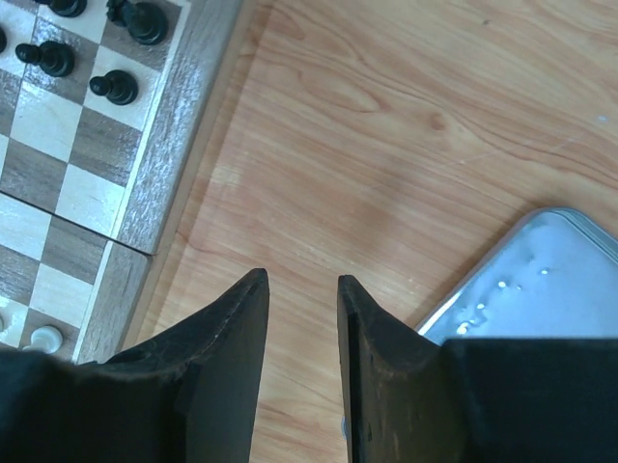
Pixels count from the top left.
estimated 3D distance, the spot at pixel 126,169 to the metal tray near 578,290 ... 25.1 cm
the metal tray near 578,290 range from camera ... 22.8 cm
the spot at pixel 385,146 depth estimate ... 21.8 cm
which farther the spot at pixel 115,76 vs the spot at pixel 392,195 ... the spot at pixel 392,195
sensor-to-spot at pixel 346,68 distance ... 20.9 cm
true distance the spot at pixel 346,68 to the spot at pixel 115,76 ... 10.9 cm
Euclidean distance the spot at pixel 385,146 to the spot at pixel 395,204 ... 3.2 cm
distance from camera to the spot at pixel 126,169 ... 20.6 cm
